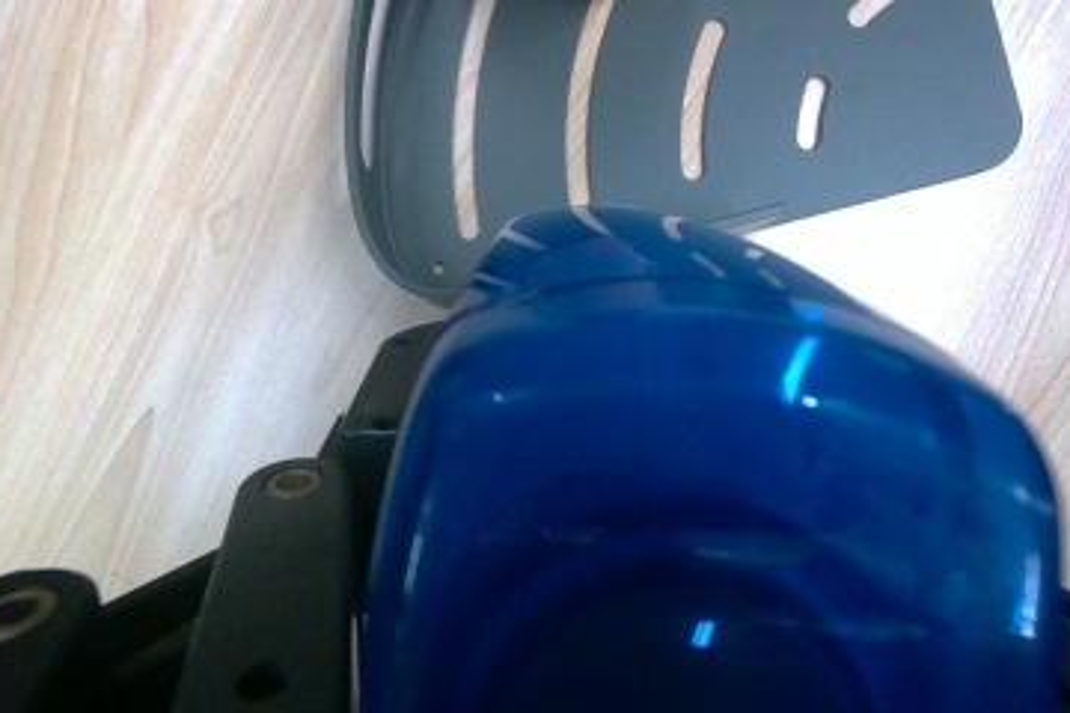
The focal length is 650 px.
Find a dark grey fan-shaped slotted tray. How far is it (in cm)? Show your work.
Location: (616, 102)
Endpoints: (346, 151), (1012, 151)
Apparent span = 1012 - 346 = 666 px
True span: about 22.2 cm
Depth = focal length * true span / apparent span = 650 * 22.2 / 666 = 21.7 cm
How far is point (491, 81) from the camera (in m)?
0.229
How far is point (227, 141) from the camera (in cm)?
23.6
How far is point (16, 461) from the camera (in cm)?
24.3
